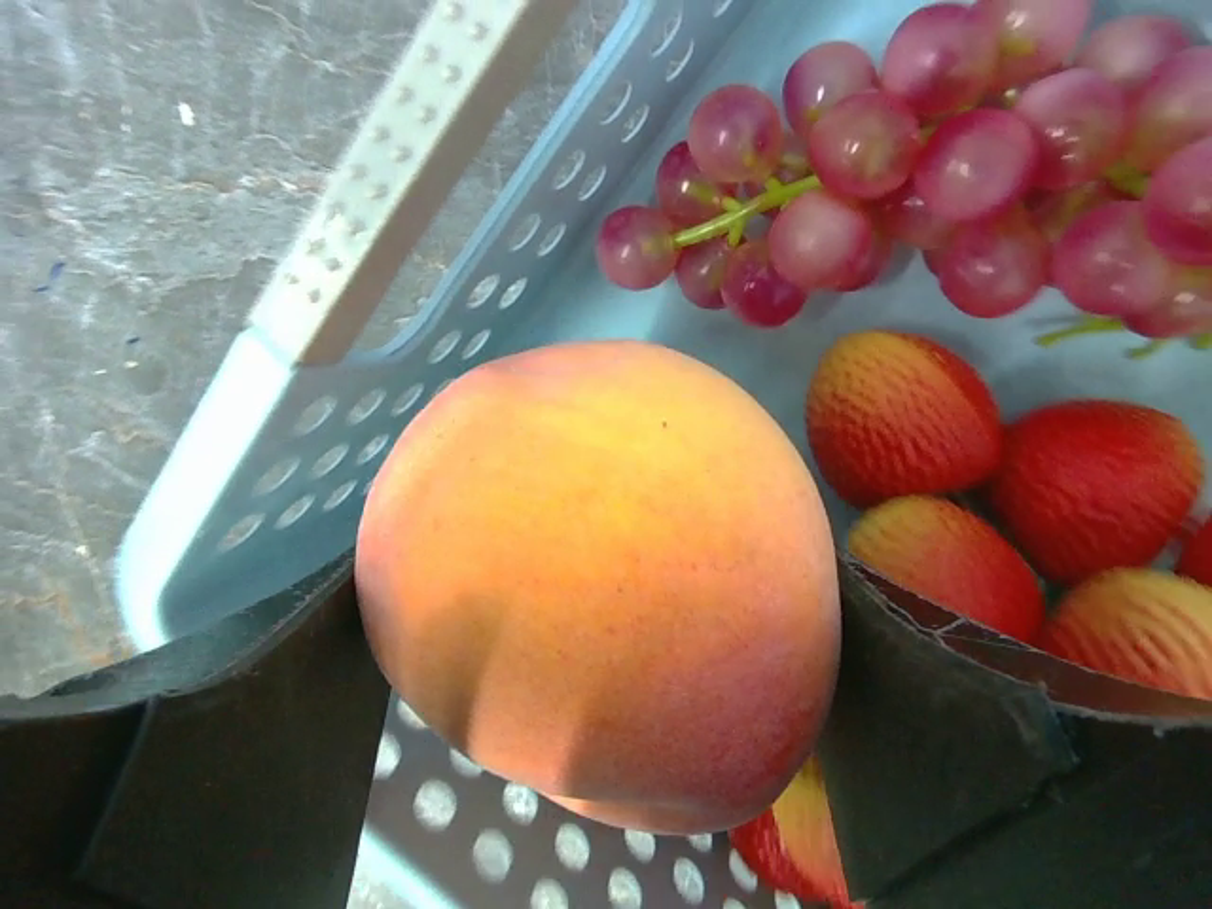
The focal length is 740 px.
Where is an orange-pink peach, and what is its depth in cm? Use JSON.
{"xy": [599, 569], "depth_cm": 9.2}
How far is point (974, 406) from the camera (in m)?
0.14
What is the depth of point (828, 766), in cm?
12.0
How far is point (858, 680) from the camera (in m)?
0.10
